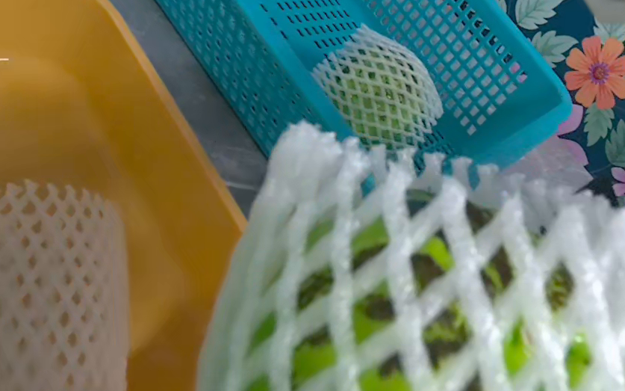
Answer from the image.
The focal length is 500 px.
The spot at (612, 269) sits 5.7 centimetres from the camera.
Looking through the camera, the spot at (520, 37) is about 41.7 centimetres away.
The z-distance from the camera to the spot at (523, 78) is 42.3 centimetres.
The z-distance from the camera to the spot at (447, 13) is 45.5 centimetres.
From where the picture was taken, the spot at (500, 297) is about 5.9 centimetres away.
